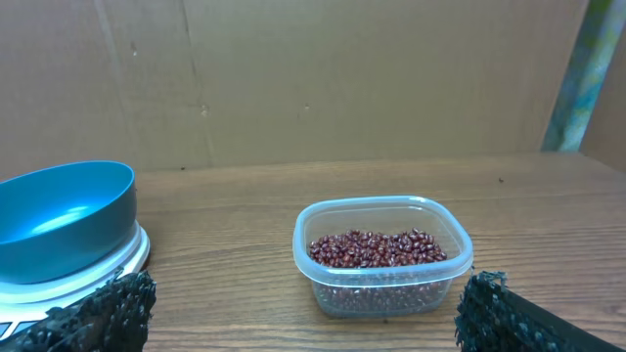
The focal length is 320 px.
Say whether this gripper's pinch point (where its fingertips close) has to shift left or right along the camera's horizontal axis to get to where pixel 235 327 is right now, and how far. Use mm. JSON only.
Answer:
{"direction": "left", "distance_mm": 70}

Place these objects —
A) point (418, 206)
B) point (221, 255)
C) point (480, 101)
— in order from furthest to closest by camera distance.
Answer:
point (480, 101) → point (221, 255) → point (418, 206)

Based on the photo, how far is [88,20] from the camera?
51.5cm

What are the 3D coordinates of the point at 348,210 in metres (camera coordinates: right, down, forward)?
(0.042, 0.040, 0.350)

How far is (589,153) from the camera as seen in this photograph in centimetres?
60.8

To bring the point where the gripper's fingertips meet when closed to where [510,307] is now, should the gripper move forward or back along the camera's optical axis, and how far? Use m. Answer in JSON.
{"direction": "back", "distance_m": 0.020}

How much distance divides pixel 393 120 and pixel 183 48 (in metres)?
0.395

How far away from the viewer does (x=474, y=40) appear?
21.32 inches

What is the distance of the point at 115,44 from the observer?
20.95 inches

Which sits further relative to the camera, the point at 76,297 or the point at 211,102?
the point at 211,102

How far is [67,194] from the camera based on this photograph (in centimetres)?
39.6

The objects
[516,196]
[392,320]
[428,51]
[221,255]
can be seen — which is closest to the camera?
[392,320]

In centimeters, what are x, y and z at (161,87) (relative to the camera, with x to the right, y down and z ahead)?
(-26.5, -15.6, 56.5)

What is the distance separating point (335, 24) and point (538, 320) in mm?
538

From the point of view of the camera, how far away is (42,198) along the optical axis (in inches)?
15.03

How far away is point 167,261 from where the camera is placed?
38.5 centimetres

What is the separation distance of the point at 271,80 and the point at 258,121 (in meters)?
0.080

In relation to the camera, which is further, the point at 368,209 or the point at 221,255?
the point at 221,255

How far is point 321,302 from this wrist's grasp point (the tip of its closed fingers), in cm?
21.7

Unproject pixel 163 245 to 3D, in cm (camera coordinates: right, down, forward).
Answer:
(-19.0, 9.3, 41.1)

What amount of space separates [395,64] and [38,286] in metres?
0.567

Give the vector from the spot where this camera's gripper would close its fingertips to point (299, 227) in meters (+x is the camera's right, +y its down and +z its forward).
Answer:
(-0.010, 0.016, 0.214)

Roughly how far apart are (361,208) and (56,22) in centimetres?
57.7

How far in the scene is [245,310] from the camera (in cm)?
31.3

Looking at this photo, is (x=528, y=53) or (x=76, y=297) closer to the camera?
(x=76, y=297)

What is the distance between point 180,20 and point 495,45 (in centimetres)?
53.5

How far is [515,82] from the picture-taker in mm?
574
